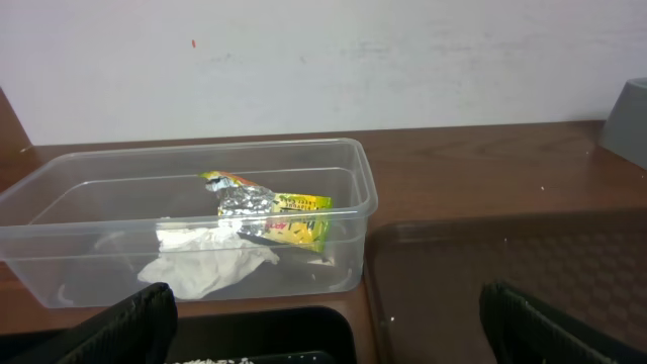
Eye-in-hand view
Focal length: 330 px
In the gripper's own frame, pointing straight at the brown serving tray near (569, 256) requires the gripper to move down.
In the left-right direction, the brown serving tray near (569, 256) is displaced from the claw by 243mm right.
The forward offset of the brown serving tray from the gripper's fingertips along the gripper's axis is 189mm.
